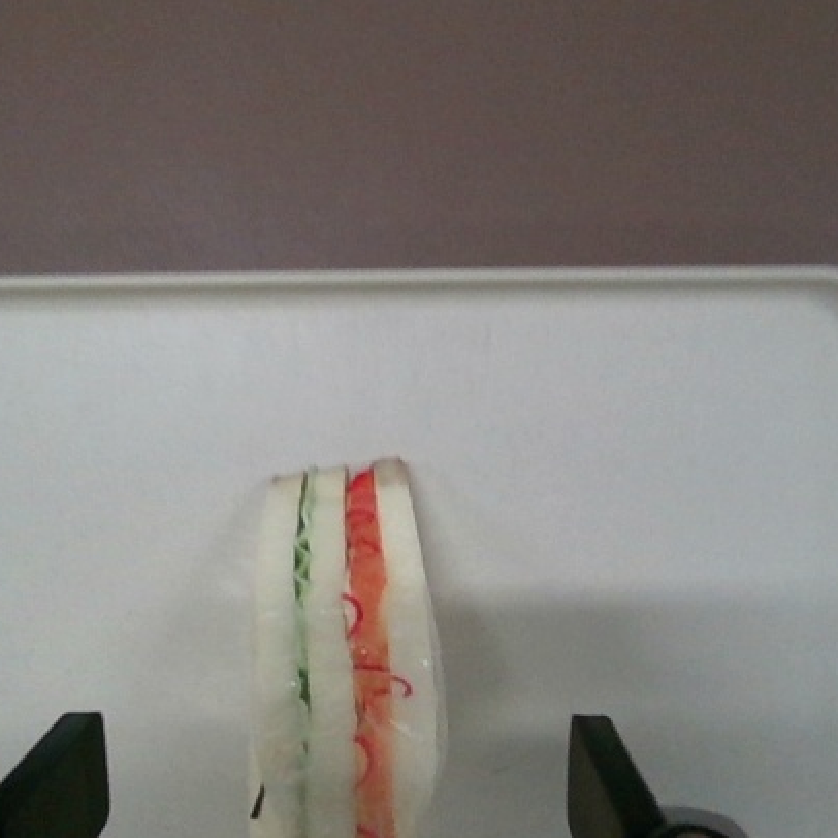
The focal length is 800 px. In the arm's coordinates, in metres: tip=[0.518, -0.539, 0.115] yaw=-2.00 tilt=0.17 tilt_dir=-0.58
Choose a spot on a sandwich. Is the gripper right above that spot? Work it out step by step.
Sandwich: pixel (345, 698)
Where the gripper would land: (352, 666)
Offset right in the image ≈ -0.002 m
Offset up in the image ≈ -0.008 m
Image right, in the arm's axes = (cos(yaw), sin(yaw)) = (cos(-2.00), sin(-2.00)) = (-0.416, -0.909)
Image up, in the arm's axes = (-sin(yaw), cos(yaw)) = (0.909, -0.416)
Move = offset right · image right + offset up · image up = -0.002 · (-0.416, -0.909) + (-0.008) · (0.909, -0.416) = (-0.006, 0.005) m
New position = tip + move = (0.518, -0.539) + (-0.006, 0.005) = (0.512, -0.534) m
Length of the move = √((-0.006)² + 0.005²) = 0.008 m
Lined up (within 0.02 m)? 0.008 < 0.02, so yes
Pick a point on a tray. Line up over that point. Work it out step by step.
Tray: pixel (7, 502)
Where the gripper would land: (352, 666)
Offset right in the image ≈ -0.118 m
Offset up in the image ≈ 0.043 m
Image right, in the arm's axes = (cos(yaw), sin(yaw)) = (cos(-2.00), sin(-2.00)) = (-0.416, -0.909)
Image up, in the arm's axes = (-sin(yaw), cos(yaw)) = (0.909, -0.416)
Move = offset right · image right + offset up · image up = -0.118 · (-0.416, -0.909) + 0.043 · (0.909, -0.416) = (0.088, 0.089) m
New position = tip + move = (0.518, -0.539) + (0.088, 0.089) = (0.606, -0.450) m
Length of the move = √(0.088² + 0.089²) = 0.125 m
Lined up to begin with (within 0.02 m)? 0.125 ≥ 0.02, so no
